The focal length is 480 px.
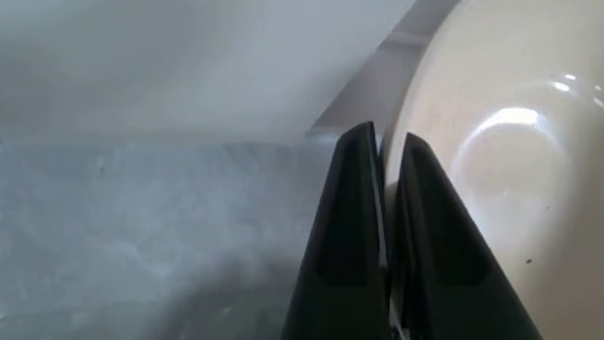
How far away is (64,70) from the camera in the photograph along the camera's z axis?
0.421 meters

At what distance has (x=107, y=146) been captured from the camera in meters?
0.752

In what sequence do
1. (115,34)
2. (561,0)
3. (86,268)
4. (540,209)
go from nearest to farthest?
(561,0), (540,209), (115,34), (86,268)

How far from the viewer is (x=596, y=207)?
0.160 meters

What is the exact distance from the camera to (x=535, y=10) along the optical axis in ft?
0.433

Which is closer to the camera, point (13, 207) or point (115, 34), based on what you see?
point (115, 34)

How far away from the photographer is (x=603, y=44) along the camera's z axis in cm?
14.3

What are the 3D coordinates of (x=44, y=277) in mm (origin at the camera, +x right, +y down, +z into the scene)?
(-359, 150, 697)

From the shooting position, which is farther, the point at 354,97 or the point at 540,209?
the point at 354,97

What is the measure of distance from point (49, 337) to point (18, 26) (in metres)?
0.497

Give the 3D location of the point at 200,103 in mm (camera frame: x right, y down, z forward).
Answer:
(-111, -74, 538)

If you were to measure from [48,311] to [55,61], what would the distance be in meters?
0.432

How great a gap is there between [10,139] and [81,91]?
18.6 centimetres

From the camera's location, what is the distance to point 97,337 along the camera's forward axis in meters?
0.699

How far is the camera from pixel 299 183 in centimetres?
82.5

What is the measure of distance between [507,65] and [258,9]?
24.2cm

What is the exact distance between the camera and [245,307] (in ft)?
2.493

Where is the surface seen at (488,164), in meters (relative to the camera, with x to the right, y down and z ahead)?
(0.065, -0.002, 0.158)

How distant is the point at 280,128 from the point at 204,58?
24.1 cm

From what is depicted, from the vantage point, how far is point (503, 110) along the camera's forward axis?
15.6cm

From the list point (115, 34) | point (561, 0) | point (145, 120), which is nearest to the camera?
point (561, 0)

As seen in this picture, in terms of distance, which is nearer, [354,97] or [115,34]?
[115,34]

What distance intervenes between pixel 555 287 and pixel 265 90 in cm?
40.3
